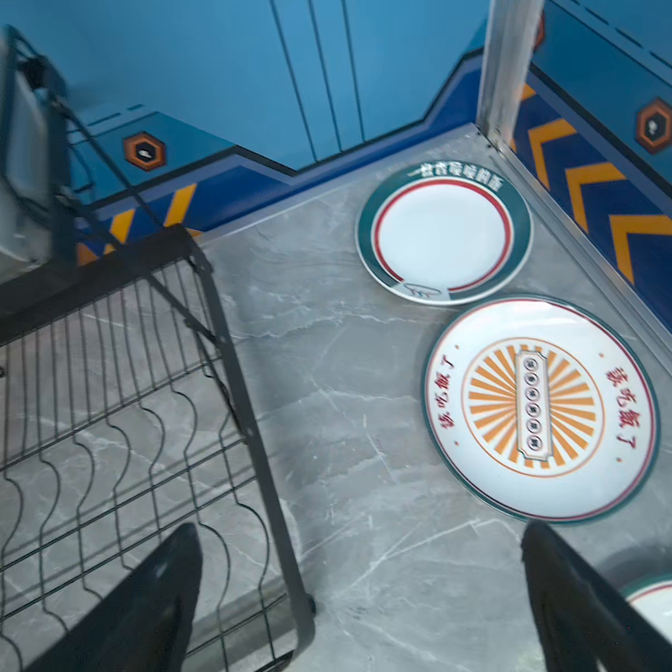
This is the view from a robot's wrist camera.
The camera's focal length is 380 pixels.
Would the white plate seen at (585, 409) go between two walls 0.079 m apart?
Nope
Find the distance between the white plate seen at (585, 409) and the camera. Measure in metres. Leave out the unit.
0.348
